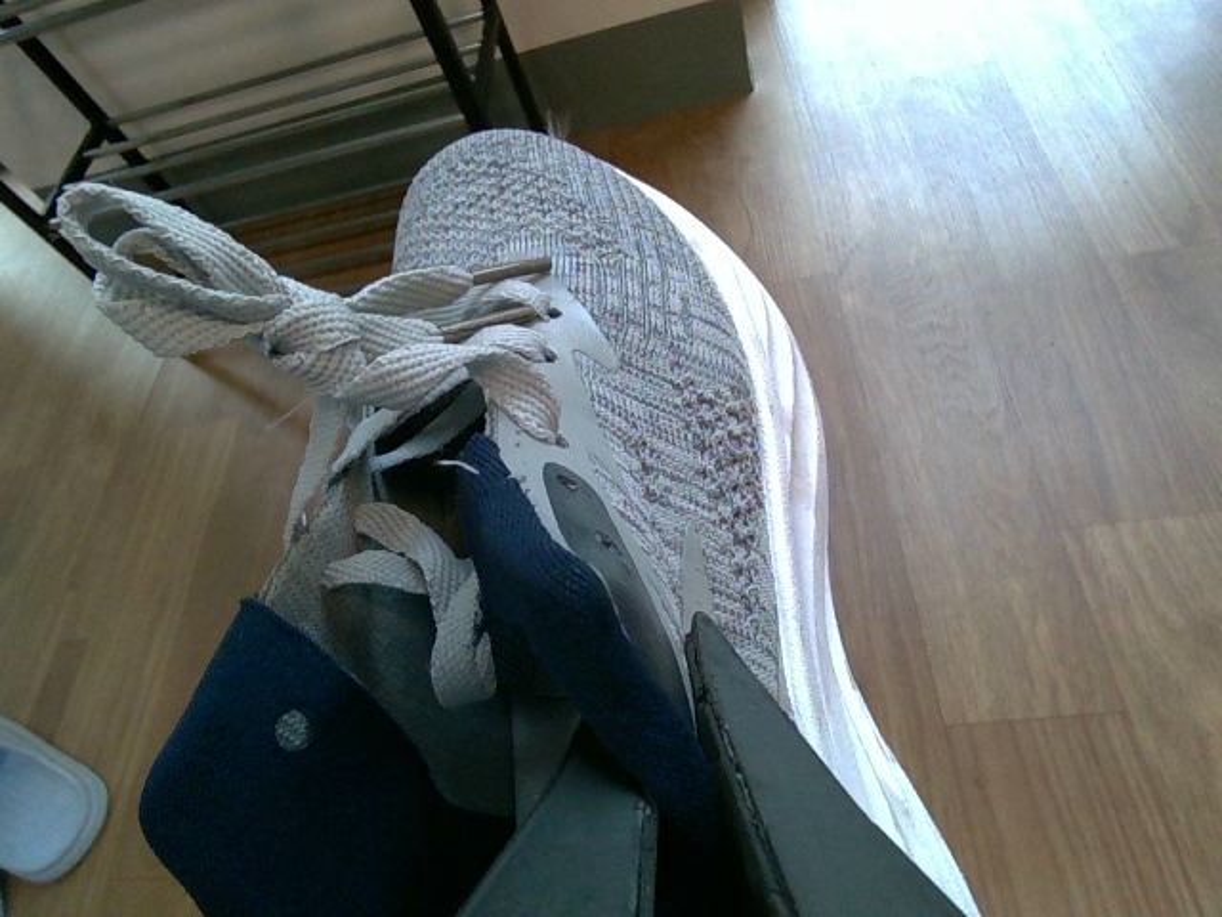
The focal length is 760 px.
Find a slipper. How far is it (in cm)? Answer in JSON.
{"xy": [48, 784], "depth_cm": 68.0}
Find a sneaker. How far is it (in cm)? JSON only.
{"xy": [569, 373], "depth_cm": 12.4}
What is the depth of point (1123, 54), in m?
0.832
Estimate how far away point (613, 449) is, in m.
0.133
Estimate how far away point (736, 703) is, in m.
0.076
